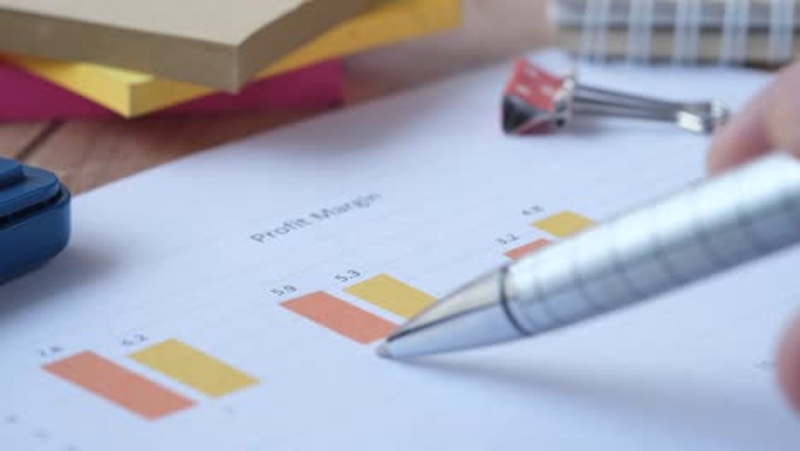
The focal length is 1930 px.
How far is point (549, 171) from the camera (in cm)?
28.6
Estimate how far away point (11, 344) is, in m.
0.230
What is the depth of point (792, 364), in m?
0.195
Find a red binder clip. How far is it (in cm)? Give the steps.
Pixel: (575, 98)
Edge pixels: (503, 96), (729, 115)
Size in the image = sqrt((729 - 503)^2 + (115 - 96)^2) = 227 px
Physical size: about 3.6 cm
Distance from the camera = focal length * physical size / size in the image = 1930 * 3.6 / 227 = 30.6 cm
